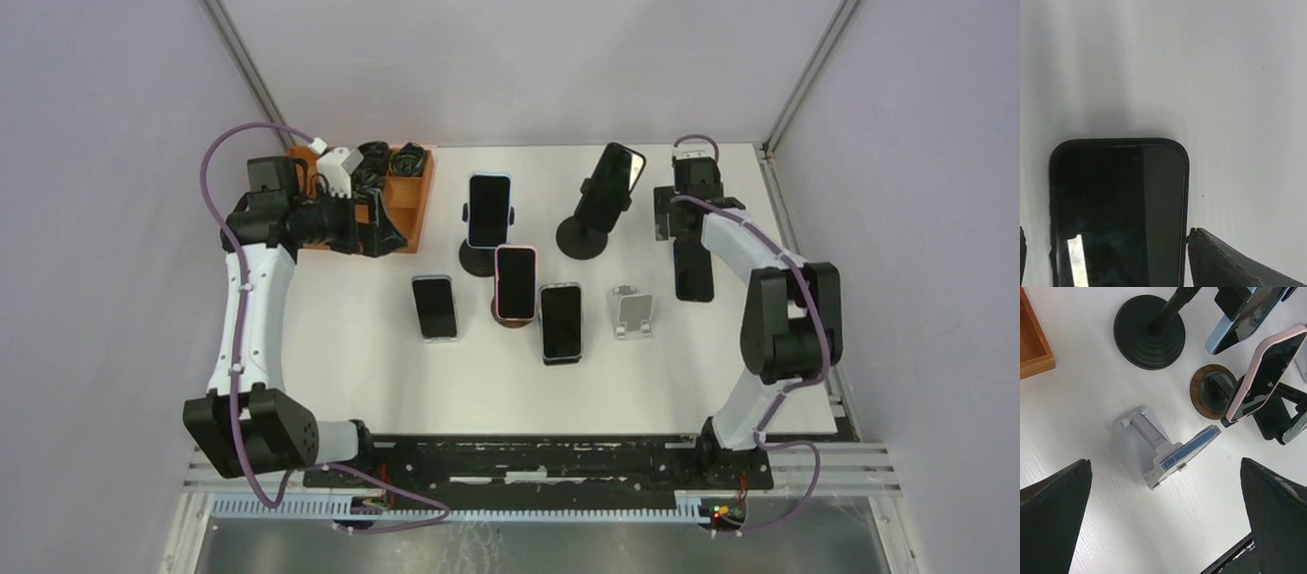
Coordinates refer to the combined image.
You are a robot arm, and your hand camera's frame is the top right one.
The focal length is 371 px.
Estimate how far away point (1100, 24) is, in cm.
18.9
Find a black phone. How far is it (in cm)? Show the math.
Location: (1118, 262)
Edge pixels: (1051, 267), (1184, 265)
Apparent size = √((1184 - 1051)² + (267 - 265)²) = 133 px
Real size ≈ 7.9 cm
Distance = focal length × real size / apparent size = 371 × 7.9 / 133 = 22.0 cm
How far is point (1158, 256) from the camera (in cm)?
21.6
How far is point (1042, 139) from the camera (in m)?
0.195
